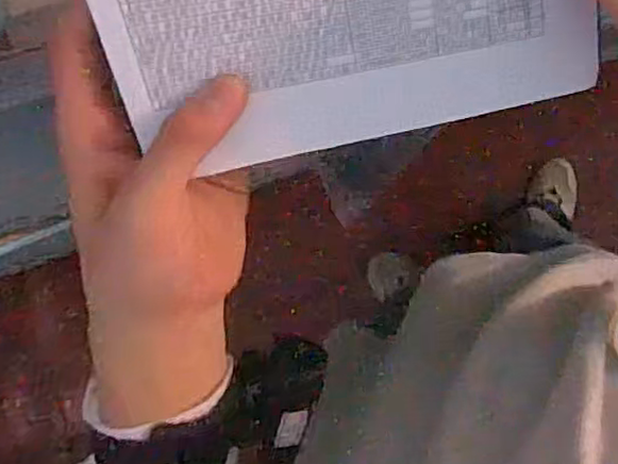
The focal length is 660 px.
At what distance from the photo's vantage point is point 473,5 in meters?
0.272

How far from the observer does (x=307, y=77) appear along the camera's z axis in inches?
11.17

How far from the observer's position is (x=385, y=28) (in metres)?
0.274

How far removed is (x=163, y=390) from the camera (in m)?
0.344

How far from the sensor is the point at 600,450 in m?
0.264

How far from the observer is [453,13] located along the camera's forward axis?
273 mm

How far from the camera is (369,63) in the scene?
0.284 m

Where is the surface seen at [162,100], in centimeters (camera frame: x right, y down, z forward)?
(-5.7, -5.7, 28.5)

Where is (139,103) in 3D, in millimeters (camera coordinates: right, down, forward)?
(-66, -55, 284)

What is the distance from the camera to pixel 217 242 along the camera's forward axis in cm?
33.6

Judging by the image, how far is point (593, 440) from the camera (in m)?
0.270
